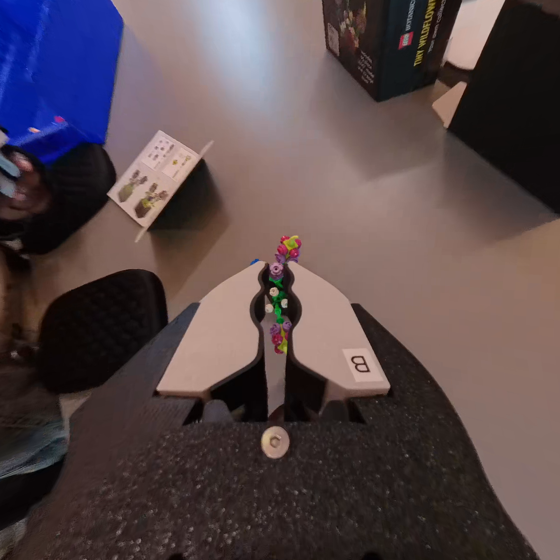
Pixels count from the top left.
Q: What's the camera-distance offset of the spot at (276, 138) beyond the spot at (519, 491) in meters?
A: 0.118 m.
Q: Give me the depth of the spot at (92, 200). Report lengths in meters.
A: 0.333 m.
Q: Please determine how far apart the spot at (323, 131) and the spot at (138, 58) are. Report lengths in meters.
A: 0.375 m.
Q: 0.4 m: is the spot at (323, 131) farther than that from the camera?
A: Nope.
Q: Range to the spot at (138, 58) in meters?
A: 0.394 m.
Q: For this image, is the spot at (154, 172) less than 0.2 m away from the camera?
A: Nope.
Q: Estimate how far from the lens the spot at (92, 0) is. Report lengths in meters.
A: 0.363 m.
Q: what is distance between the spot at (92, 0) and the spot at (92, 200)
Report lengths in meters.
A: 0.322 m.
